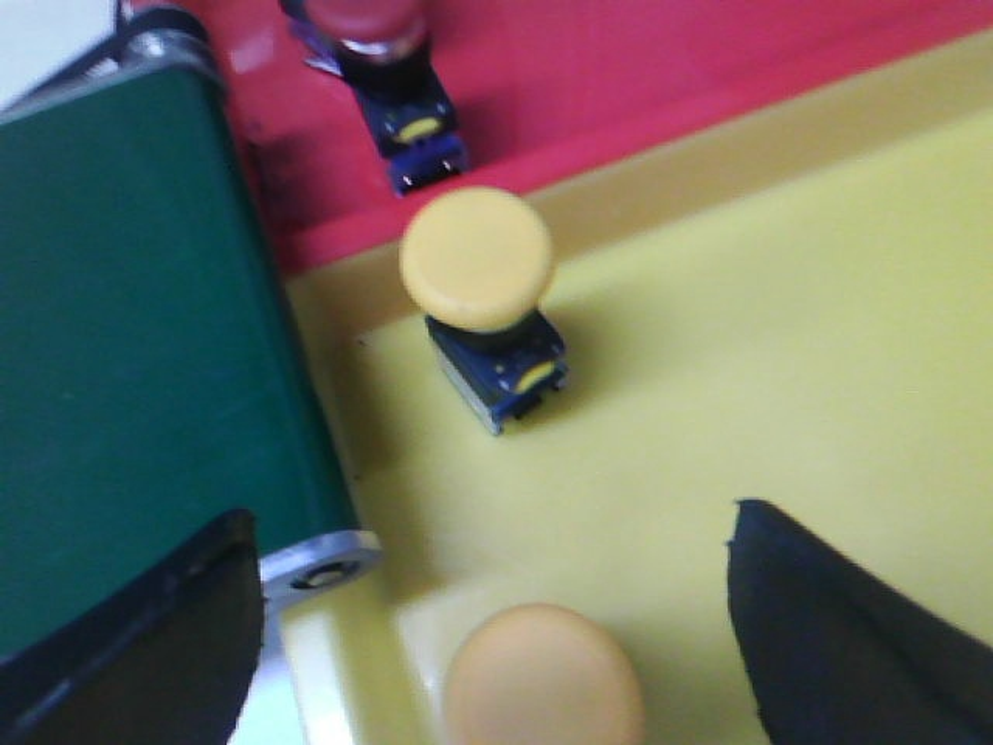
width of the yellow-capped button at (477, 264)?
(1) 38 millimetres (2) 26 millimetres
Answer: 1
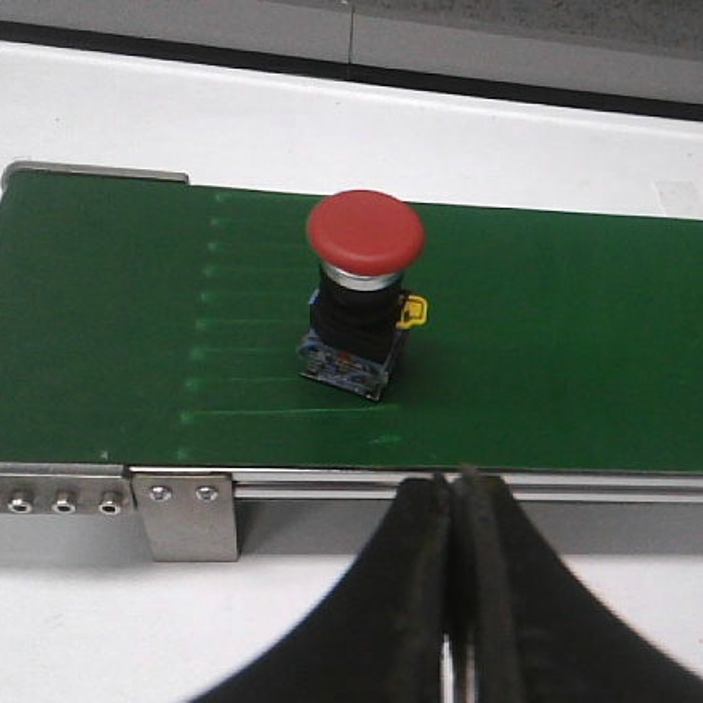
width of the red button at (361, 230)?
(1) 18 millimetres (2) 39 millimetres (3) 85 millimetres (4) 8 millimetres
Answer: 2
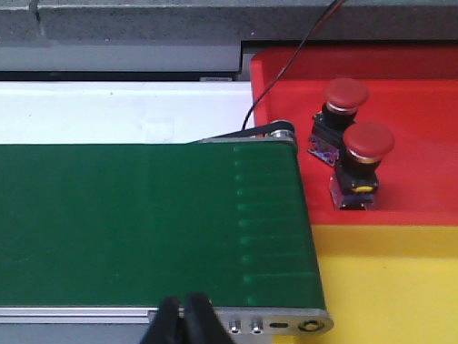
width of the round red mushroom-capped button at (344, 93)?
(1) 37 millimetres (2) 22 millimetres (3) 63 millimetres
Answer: 1
